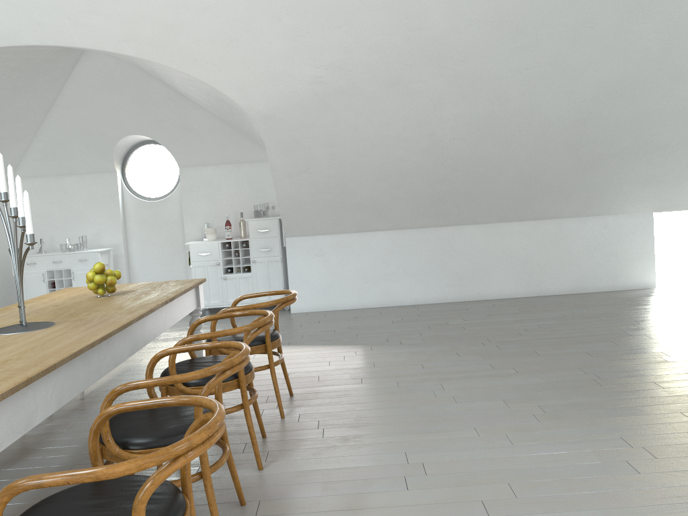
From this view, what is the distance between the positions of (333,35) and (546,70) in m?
1.88

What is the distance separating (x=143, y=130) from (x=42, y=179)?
5.44 feet

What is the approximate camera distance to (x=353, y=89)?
16.9 feet

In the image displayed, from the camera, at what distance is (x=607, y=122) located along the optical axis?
225 inches

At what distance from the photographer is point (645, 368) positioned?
160 inches

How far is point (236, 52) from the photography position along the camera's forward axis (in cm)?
476

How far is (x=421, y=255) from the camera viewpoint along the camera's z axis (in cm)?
709

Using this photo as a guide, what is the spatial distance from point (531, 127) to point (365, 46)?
6.31 feet

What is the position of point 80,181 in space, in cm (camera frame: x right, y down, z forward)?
(-341, -76, 771)

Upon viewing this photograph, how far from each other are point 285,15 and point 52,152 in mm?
4329

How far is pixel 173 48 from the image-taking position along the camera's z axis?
470cm

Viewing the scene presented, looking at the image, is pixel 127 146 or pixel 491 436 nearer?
pixel 491 436

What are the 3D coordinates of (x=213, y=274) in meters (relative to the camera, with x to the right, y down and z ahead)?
(-1.60, 0.42, 7.29)

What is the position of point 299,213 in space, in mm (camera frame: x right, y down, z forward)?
(-500, -300, 6663)

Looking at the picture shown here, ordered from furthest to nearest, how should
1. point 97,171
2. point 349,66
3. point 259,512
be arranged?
1. point 97,171
2. point 349,66
3. point 259,512

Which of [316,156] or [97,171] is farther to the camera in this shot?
[97,171]

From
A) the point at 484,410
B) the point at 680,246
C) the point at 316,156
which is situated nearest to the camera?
the point at 484,410

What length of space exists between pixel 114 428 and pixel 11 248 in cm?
110

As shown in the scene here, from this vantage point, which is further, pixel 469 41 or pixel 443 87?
pixel 443 87

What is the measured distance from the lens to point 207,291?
7292 millimetres

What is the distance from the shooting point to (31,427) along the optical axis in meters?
1.93

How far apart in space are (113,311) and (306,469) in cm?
126

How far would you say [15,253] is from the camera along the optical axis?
2699mm
